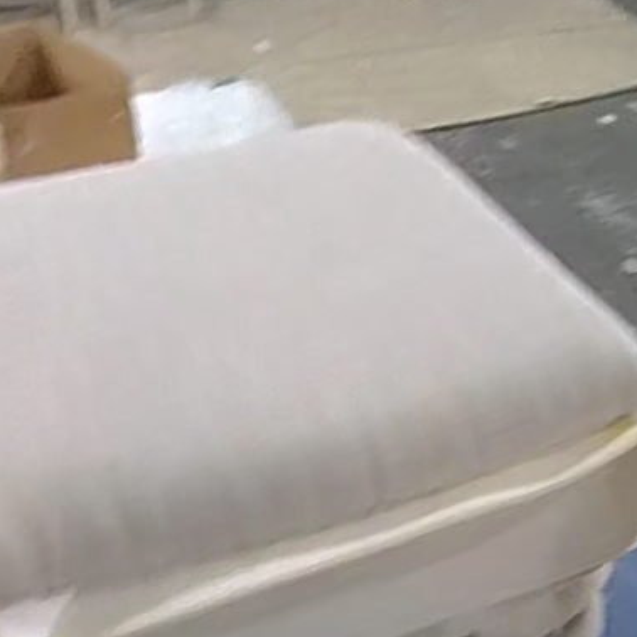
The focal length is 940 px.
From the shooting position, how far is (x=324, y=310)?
0.598 meters

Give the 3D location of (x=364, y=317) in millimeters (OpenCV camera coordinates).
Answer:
(29, 0, 595)

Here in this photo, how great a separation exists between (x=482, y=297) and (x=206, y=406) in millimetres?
196

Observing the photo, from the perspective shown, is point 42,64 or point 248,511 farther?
point 42,64

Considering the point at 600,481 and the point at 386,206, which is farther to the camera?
the point at 386,206

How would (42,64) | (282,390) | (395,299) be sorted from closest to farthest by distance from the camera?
(282,390), (395,299), (42,64)

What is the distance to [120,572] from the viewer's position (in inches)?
18.79

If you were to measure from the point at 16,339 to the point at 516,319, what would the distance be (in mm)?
311

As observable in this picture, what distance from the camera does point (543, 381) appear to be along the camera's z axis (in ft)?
1.903

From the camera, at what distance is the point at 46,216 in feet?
2.176

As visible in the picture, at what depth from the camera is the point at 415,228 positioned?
2.142 ft

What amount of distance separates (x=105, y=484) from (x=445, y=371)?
0.701 feet

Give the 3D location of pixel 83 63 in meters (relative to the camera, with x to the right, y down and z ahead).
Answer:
(-0.487, -0.528, 1.932)

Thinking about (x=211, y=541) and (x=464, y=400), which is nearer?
(x=211, y=541)

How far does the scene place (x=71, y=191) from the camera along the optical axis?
0.694 m

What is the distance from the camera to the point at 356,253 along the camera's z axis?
63.4 centimetres

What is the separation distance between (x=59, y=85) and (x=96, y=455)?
157.6 cm

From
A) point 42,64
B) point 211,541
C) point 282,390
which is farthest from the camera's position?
point 42,64

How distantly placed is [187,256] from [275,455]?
16.9cm

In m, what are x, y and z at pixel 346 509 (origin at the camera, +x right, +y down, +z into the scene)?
(0.015, 0.106, 0.521)

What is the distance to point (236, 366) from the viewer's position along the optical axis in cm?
55.9

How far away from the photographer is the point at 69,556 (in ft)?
1.543

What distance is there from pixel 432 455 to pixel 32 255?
29.9 cm
